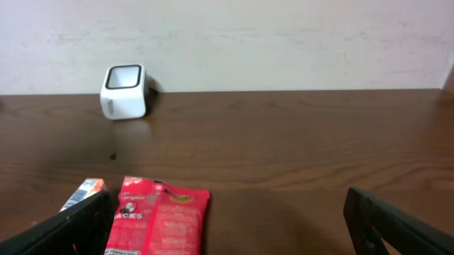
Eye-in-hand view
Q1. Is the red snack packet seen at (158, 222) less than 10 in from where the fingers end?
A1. Yes.

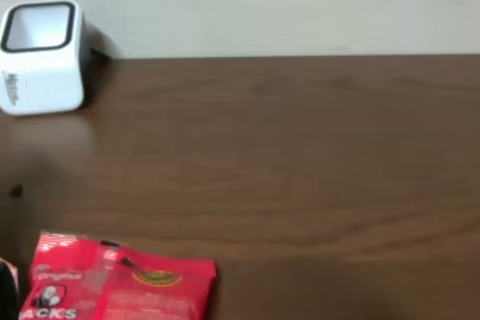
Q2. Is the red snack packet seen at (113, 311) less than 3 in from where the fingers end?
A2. No.

